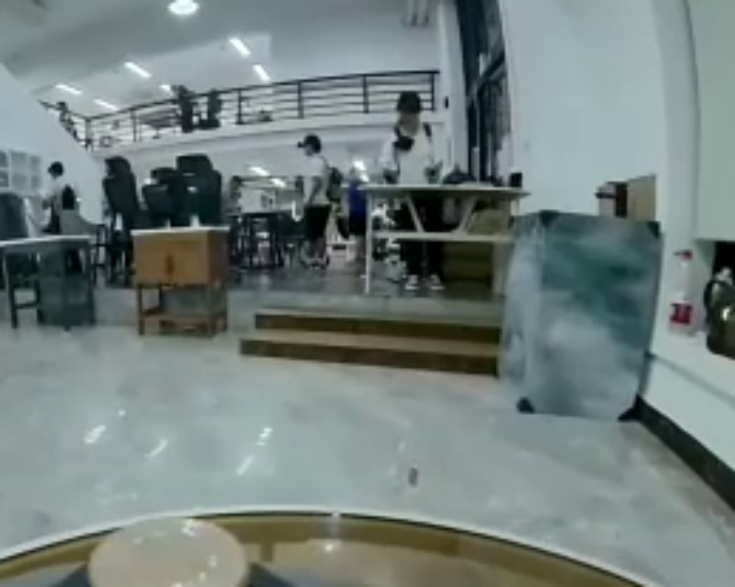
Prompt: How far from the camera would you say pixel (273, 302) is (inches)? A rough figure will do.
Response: Maybe 116 in.

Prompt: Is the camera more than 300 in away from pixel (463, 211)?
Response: no

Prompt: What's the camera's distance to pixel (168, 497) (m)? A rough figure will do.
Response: Close to 0.93 m.

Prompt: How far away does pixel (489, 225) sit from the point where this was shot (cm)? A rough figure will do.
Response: It's roughly 366 cm from the lens.

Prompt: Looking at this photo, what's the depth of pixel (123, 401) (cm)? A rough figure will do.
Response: Somewhere near 150 cm.

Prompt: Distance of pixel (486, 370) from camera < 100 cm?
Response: no

